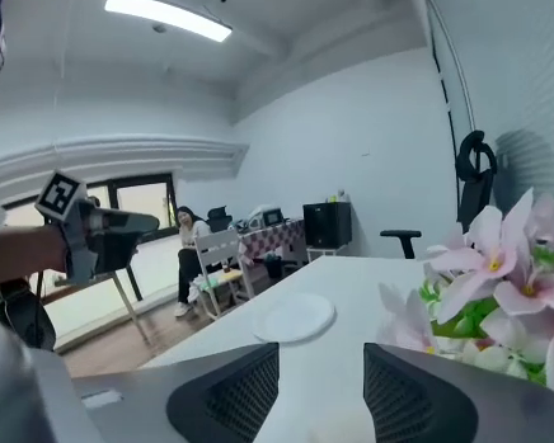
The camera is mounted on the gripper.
The photo places pixel column 289, row 138 at a depth of 8.6 feet.
A string stretched from pixel column 318, row 95 to pixel column 289, row 138 would measure 2.2 feet.
The distance of pixel column 201, row 277 from pixel column 220, row 291 is about 2.6 feet.
The distance between the lens and pixel column 294, row 293 is 1.4 feet.
Measured point to point, pixel column 285, row 85 and pixel column 243, row 130 are 3.4 feet apart.
The range from the camera to pixel column 285, row 85 is 8.4 feet.
Pixel column 201, row 277 is at a depth of 6.1 feet.
Pixel column 243, row 130 has a depth from the camera of 10.7 feet.
